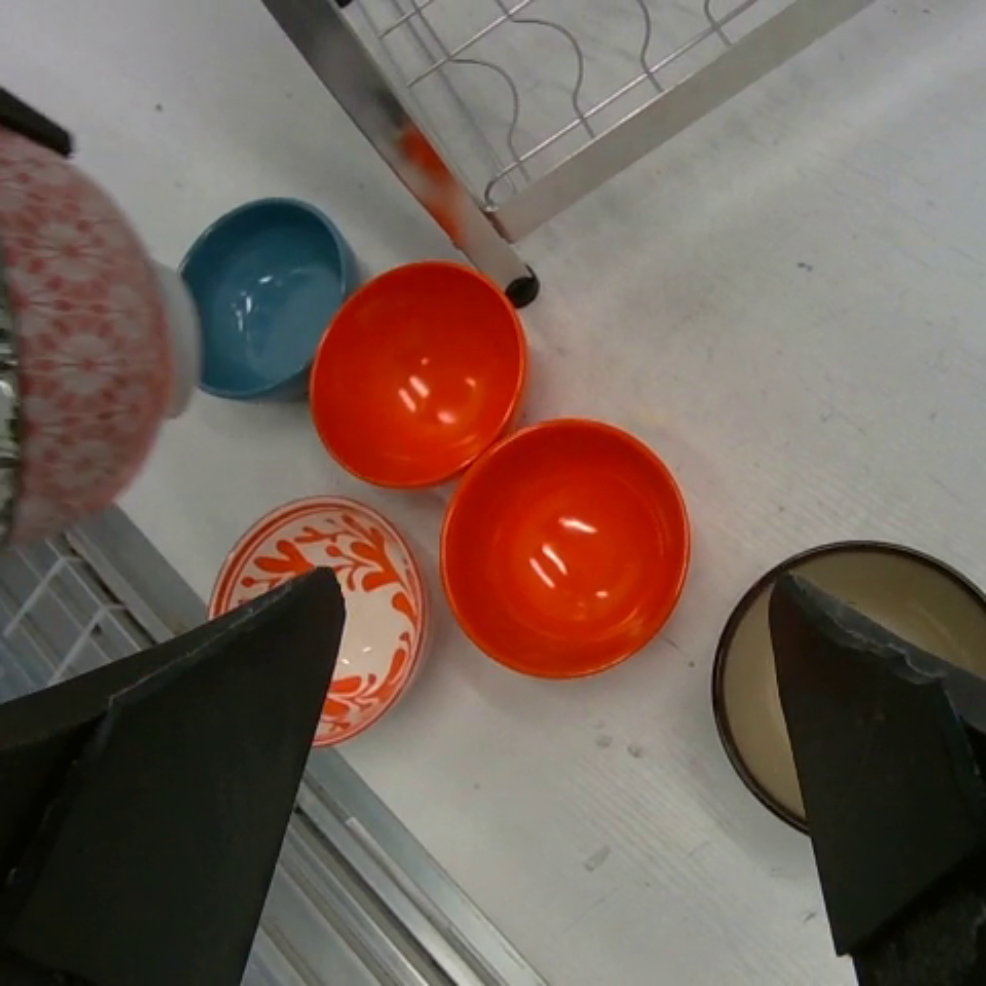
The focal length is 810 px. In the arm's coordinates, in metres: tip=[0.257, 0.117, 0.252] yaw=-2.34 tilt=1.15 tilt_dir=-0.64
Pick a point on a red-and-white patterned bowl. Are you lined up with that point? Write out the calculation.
Red-and-white patterned bowl: at (83, 288)
Going straight down, the gripper lands at: (715, 662)
Offset right in the picture ≈ -0.122 m
Offset up in the picture ≈ 0.078 m
Picture right, in the arm's axes = (cos(yaw), sin(yaw)) = (cos(-2.34), sin(-2.34)) = (-0.696, -0.718)
Picture up, in the arm's axes = (-sin(yaw), cos(yaw)) = (0.718, -0.696)
Move = offset right × picture right + offset up × picture up = -0.122 × (-0.696, -0.718) + 0.078 × (0.718, -0.696) = (0.141, 0.033) m
New position = tip + move = (0.257, 0.117) + (0.141, 0.033) = (0.398, 0.150) m
Length of the move = √(0.141² + 0.033²) = 0.145 m
Lined up (within 0.02 m)? 0.145 ≥ 0.02, so no
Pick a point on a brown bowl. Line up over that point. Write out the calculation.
Brown bowl: at (919, 596)
Going straight down, the gripper lands at: (715, 662)
Offset right in the picture ≈ 0.085 m
Offset up in the picture ≈ 0.023 m
Picture right, in the arm's axes = (cos(yaw), sin(yaw)) = (cos(-2.34), sin(-2.34)) = (-0.696, -0.718)
Picture up, in the arm's axes = (-sin(yaw), cos(yaw)) = (0.718, -0.696)
Move = offset right × picture right + offset up × picture up = 0.085 × (-0.696, -0.718) + 0.023 × (0.718, -0.696) = (-0.043, -0.077) m
New position = tip + move = (0.257, 0.117) + (-0.043, -0.077) = (0.214, 0.040) m
Length of the move = √((-0.043)² + (-0.077)²) = 0.088 m
Lined up before moving (within 0.02 m)? 0.088 ≥ 0.02, so no
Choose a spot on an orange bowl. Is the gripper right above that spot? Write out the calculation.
Orange bowl: at (567, 522)
Going straight down, the gripper lands at: (715, 662)
Offset right in the picture ≈ -0.063 m
Offset up in the picture ≈ 0.064 m
Picture right, in the arm's axes = (cos(yaw), sin(yaw)) = (cos(-2.34), sin(-2.34)) = (-0.696, -0.718)
Picture up, in the arm's axes = (-sin(yaw), cos(yaw)) = (0.718, -0.696)
Move = offset right × picture right + offset up × picture up = -0.063 × (-0.696, -0.718) + 0.064 × (0.718, -0.696) = (0.090, 0.001) m
New position = tip + move = (0.257, 0.117) + (0.090, 0.001) = (0.347, 0.118) m
Length of the move = √(0.090² + 0.001²) = 0.090 m
Lined up (within 0.02 m)? 0.090 ≥ 0.02, so no
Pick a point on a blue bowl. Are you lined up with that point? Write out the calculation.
Blue bowl: at (270, 272)
Going straight down, the gripper lands at: (715, 662)
Offset right in the picture ≈ -0.254 m
Offset up in the picture ≈ 0.230 m
Picture right, in the arm's axes = (cos(yaw), sin(yaw)) = (cos(-2.34), sin(-2.34)) = (-0.696, -0.718)
Picture up, in the arm's axes = (-sin(yaw), cos(yaw)) = (0.718, -0.696)
Move = offset right × picture right + offset up × picture up = -0.254 × (-0.696, -0.718) + 0.230 × (0.718, -0.696) = (0.342, 0.022) m
New position = tip + move = (0.257, 0.117) + (0.342, 0.022) = (0.599, 0.139) m
Length of the move = √(0.342² + 0.022²) = 0.343 m
Lined up (within 0.02 m)? 0.343 ≥ 0.02, so no
